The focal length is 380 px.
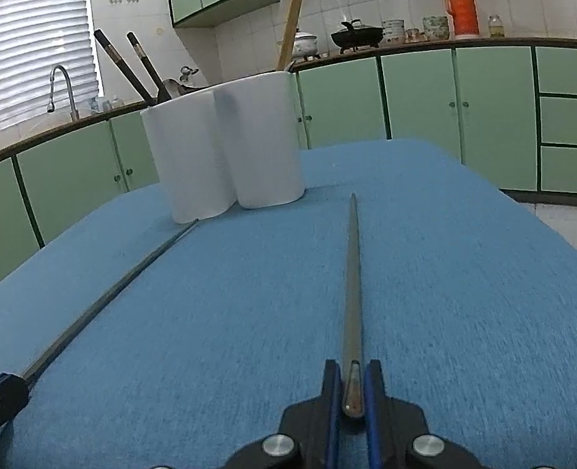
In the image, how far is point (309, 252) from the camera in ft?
0.785

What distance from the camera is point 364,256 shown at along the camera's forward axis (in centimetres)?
21.7

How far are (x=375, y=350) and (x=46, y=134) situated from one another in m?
1.655

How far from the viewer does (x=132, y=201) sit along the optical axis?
0.599 meters

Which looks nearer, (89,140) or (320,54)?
(89,140)

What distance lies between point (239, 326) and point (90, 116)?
65.94 inches

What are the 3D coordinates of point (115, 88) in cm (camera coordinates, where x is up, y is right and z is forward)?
(92.9, -111.0, 210.1)

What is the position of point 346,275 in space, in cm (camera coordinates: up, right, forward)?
(-2.2, 3.1, 19.8)

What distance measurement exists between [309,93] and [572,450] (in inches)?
80.75

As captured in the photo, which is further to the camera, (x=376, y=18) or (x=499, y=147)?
(x=376, y=18)

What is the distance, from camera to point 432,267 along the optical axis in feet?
0.618

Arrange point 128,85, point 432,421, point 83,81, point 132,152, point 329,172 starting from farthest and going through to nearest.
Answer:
point 128,85, point 83,81, point 132,152, point 329,172, point 432,421

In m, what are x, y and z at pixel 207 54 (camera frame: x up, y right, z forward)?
(1.396, -0.666, 2.695)

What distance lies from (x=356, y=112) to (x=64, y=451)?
6.320 feet

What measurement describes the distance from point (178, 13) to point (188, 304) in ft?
9.045

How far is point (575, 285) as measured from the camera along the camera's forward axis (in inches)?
5.58

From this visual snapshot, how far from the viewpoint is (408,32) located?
1.684 meters

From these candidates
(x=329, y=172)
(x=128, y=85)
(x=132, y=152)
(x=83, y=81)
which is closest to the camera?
(x=329, y=172)

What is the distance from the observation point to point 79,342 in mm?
199

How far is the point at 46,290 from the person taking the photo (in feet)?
1.010

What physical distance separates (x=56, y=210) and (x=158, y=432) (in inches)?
62.40

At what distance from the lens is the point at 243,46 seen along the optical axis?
2.646 m

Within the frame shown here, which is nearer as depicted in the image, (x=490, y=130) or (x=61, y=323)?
(x=61, y=323)
